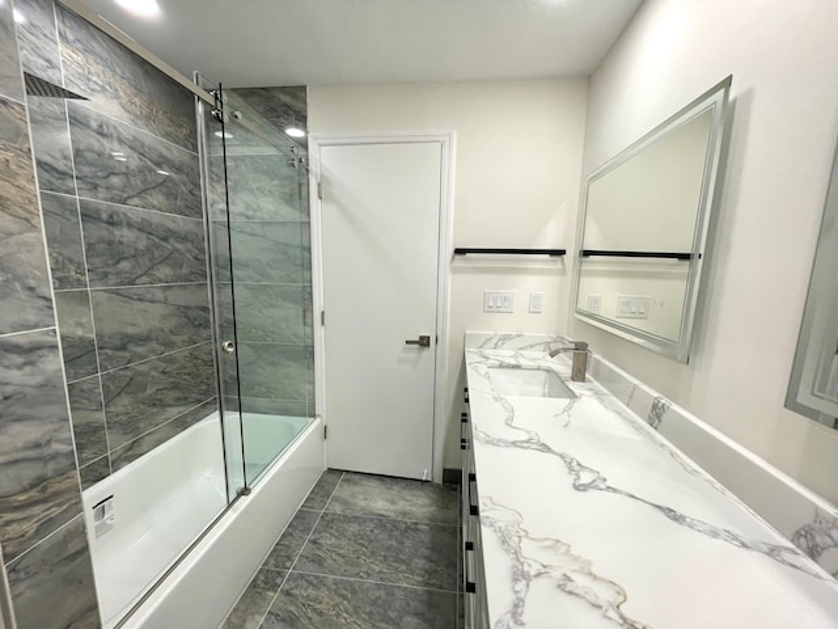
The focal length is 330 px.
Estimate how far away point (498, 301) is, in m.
1.969
